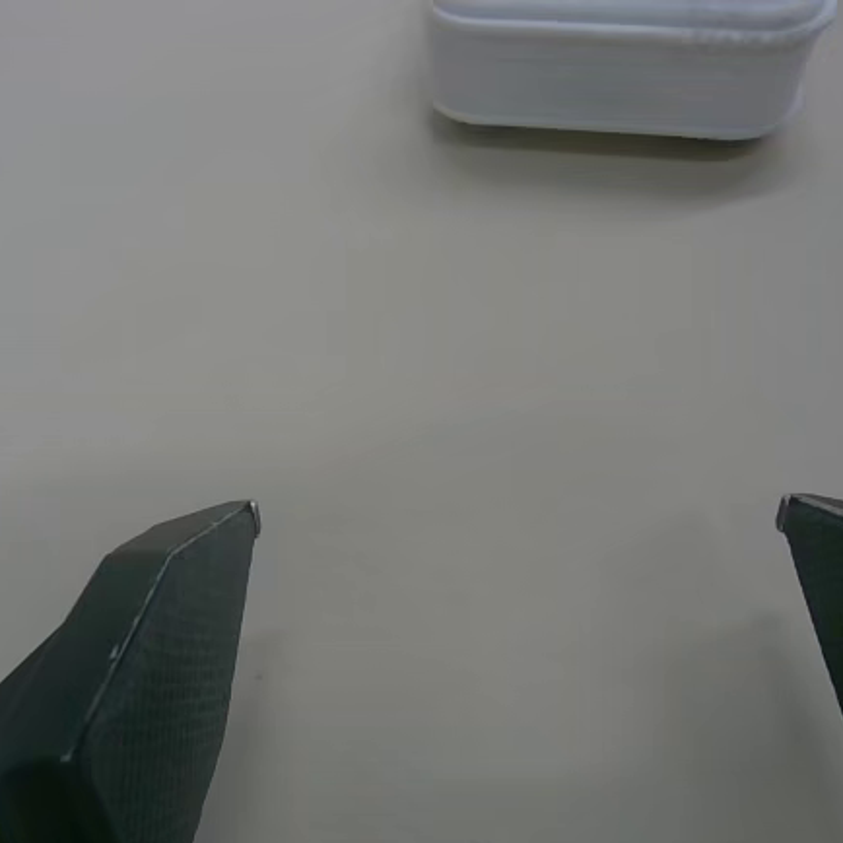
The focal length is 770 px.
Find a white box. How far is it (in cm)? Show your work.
Pixel: (628, 68)
Edges: (430, 70), (805, 70)
Apparent span = 805 - 430 = 375 px
Real span ≈ 7.5 cm
Distance = focal length · real span / apparent span = 770 · 7.5 / 375 = 15.4 cm
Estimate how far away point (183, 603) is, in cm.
7.4
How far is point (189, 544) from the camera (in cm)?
7.7
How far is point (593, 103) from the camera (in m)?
0.159
